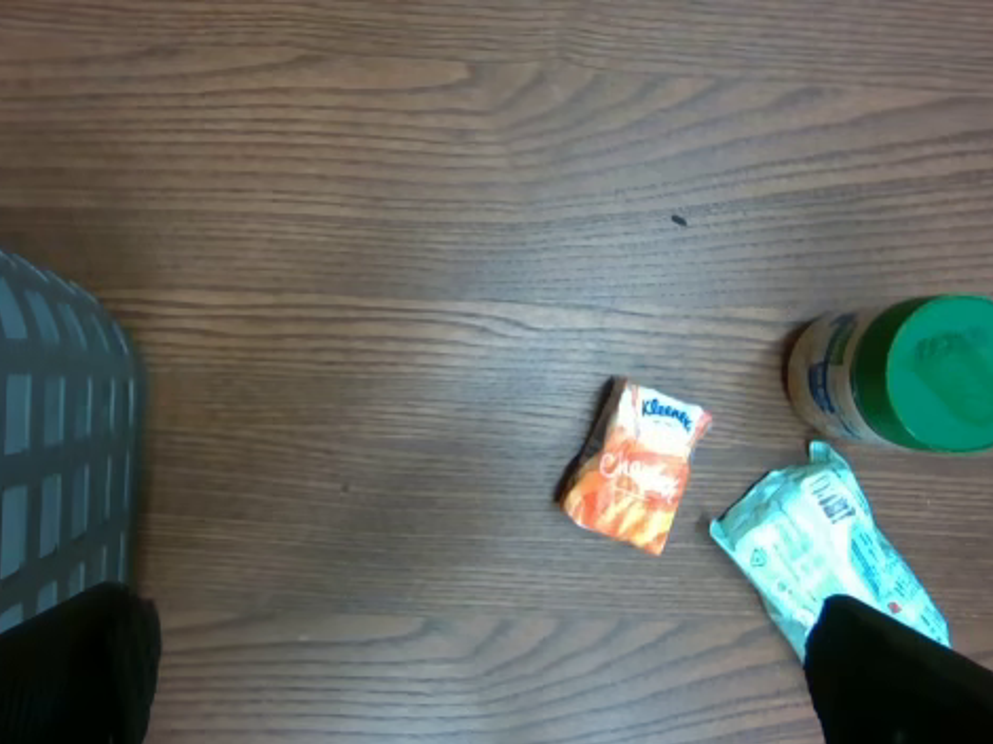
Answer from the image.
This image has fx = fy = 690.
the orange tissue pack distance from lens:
32.5 centimetres
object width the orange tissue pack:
5.0 centimetres
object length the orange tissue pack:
7.3 centimetres
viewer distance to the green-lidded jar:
27.6 centimetres
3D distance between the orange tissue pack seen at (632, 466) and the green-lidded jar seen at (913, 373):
12.2 centimetres
